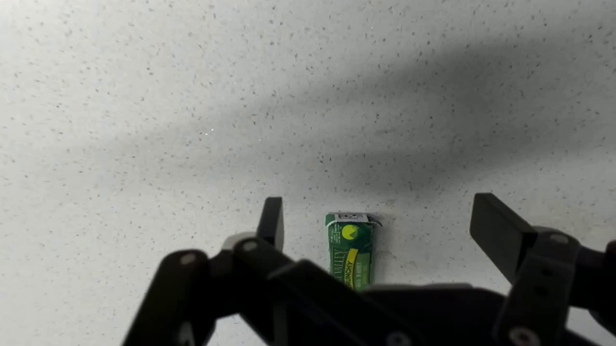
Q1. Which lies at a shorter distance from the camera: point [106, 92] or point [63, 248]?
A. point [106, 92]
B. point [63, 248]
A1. A

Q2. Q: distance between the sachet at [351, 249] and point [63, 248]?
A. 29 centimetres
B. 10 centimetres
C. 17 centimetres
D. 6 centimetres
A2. A

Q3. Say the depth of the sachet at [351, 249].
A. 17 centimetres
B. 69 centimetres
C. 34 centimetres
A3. C

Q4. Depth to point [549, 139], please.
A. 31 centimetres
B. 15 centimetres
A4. A

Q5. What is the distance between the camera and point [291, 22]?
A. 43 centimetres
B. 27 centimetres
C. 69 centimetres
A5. B

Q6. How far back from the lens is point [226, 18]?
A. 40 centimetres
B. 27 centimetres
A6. B

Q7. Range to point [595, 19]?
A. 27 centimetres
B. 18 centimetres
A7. A

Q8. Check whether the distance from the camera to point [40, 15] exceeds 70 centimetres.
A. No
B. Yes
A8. A

